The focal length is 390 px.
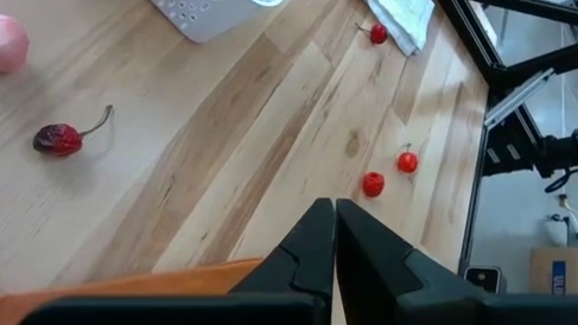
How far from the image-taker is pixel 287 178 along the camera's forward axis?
1.124 ft

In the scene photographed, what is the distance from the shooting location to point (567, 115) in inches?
171.57

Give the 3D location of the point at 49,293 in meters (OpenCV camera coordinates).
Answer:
(-0.126, 0.069, 0.209)

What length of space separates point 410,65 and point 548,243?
3813 millimetres

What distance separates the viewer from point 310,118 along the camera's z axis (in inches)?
14.84

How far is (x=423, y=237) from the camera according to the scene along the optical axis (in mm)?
470

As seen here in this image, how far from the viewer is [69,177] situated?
9.06 inches

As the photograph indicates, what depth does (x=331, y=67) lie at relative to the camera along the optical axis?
0.416 m

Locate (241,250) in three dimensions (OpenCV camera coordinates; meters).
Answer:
(-0.036, 0.067, 0.297)

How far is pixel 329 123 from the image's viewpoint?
1.295 ft

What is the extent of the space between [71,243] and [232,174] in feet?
0.390

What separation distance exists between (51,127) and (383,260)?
210 mm

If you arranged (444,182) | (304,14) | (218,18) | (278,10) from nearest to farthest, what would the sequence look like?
(218,18), (278,10), (304,14), (444,182)

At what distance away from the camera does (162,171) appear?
26.8cm

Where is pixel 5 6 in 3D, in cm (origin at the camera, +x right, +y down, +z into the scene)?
(-16.4, -9.0, 22.5)

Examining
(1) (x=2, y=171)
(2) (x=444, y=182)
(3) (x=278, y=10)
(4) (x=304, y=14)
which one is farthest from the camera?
(2) (x=444, y=182)

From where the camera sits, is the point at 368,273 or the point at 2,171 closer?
the point at 368,273

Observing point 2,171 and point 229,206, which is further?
point 229,206

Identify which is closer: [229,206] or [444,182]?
[229,206]

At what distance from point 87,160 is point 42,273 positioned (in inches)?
2.63

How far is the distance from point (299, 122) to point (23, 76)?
0.711 feet

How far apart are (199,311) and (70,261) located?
0.738ft

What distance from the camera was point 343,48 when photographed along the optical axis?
43.7cm
